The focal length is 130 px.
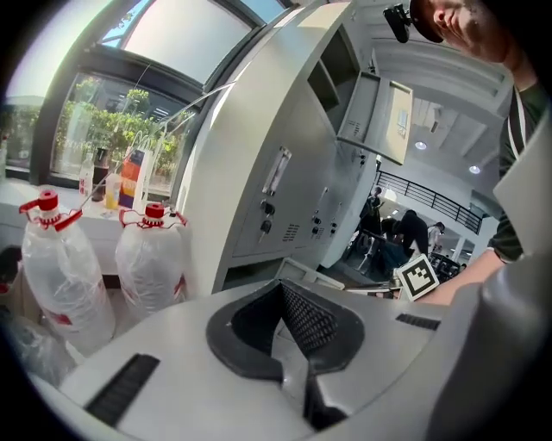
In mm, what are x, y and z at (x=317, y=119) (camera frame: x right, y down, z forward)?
(107, -266, 291)

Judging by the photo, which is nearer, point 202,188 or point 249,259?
point 249,259

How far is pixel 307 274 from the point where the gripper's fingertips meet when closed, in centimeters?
40.0

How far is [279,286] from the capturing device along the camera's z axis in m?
0.096

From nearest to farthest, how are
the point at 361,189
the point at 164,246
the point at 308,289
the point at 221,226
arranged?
the point at 308,289 < the point at 221,226 < the point at 164,246 < the point at 361,189

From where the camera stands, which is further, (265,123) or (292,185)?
(292,185)

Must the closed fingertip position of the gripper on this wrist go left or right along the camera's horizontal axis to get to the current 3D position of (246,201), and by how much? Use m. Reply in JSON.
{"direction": "left", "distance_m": 0.070}

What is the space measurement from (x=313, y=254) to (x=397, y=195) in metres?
7.180

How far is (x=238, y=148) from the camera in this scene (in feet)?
0.885

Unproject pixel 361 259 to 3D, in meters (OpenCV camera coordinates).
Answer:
(1.572, 0.772, 2.132)

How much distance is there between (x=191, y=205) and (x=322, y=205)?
1.710 feet

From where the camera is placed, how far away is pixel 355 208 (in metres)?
1.006

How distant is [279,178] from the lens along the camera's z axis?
0.294 m

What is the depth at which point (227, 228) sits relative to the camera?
25.9 cm

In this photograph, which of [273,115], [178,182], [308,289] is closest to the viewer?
[308,289]

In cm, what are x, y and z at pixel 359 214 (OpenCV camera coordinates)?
(78.2, -4.3, 113.2)

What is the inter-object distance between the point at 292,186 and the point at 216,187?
0.197m

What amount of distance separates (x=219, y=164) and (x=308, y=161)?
0.242m

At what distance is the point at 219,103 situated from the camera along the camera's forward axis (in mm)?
474

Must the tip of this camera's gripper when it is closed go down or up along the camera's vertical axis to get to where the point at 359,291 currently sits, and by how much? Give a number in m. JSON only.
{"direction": "down", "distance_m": 0.098}

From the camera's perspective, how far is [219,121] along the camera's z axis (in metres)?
0.393

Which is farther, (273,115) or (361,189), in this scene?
(361,189)

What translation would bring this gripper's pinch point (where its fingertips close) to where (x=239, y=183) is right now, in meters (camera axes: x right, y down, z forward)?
(-0.084, -0.122, 0.139)

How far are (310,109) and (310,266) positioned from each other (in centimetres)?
82.9

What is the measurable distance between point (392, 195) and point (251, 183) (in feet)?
24.946

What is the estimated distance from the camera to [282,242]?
42.4cm

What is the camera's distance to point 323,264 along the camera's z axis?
99.2 cm
